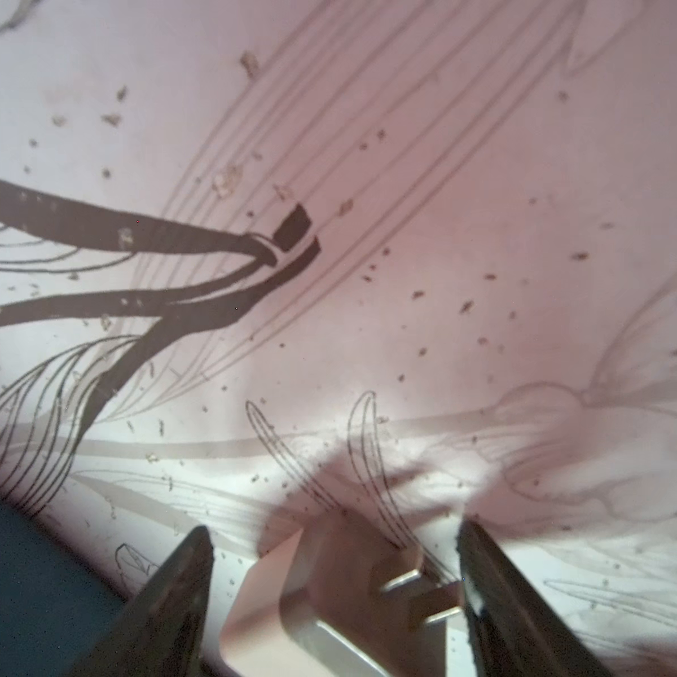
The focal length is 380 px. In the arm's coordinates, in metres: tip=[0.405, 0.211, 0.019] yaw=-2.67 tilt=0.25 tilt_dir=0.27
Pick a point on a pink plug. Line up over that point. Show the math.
Pink plug: at (331, 592)
Spot straight below the gripper: (338, 550)
Error right in the picture ≈ 0.000 m
Error up in the picture ≈ -0.001 m
Picture right, in the arm's axes = (cos(yaw), sin(yaw)) = (cos(-2.67), sin(-2.67)) = (-0.891, -0.454)
Picture up, in the arm's axes = (-sin(yaw), cos(yaw)) = (0.454, -0.891)
Move = error right * picture right + error up * picture up = 0.000 * (-0.891, -0.454) + (-0.001) * (0.454, -0.891) = (0.000, 0.001) m
New position = tip + move = (0.405, 0.211) + (0.000, 0.001) = (0.405, 0.212) m
Length of the move = sqrt(0.000^2 + 0.001^2) = 0.001 m
Lined up to begin with (within 0.02 m)? 0.001 < 0.02, so yes
